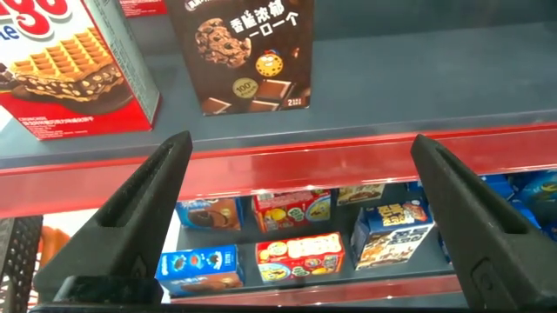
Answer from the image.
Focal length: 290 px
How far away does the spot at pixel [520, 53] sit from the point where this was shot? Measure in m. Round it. 0.23 m.
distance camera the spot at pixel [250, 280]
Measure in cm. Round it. 45 cm.
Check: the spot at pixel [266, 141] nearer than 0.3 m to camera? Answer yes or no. Yes.
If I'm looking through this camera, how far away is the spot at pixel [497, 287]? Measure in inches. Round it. 3 in.
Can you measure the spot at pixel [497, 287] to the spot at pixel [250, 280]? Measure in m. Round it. 0.42 m.
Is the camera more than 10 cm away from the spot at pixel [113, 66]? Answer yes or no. Yes.
